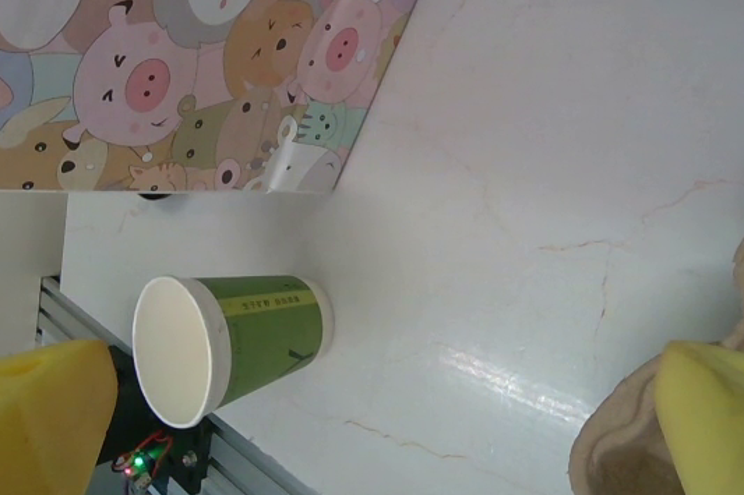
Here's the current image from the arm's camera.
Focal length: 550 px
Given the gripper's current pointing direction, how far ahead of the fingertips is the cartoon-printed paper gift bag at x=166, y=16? Around 0.174 meters
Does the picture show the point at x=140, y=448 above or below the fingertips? Below
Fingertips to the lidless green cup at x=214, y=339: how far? Around 0.231 meters
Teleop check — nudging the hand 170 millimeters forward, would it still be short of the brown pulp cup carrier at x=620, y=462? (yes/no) No
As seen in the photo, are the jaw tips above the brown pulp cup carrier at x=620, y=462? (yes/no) Yes
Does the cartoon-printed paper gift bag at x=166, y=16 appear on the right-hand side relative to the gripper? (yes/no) No
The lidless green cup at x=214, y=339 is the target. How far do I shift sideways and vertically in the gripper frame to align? Left 0.092 meters; down 0.144 meters
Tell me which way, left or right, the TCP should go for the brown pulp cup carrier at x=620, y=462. Right
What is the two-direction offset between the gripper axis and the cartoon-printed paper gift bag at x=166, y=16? Left 0.095 meters; up 0.026 meters
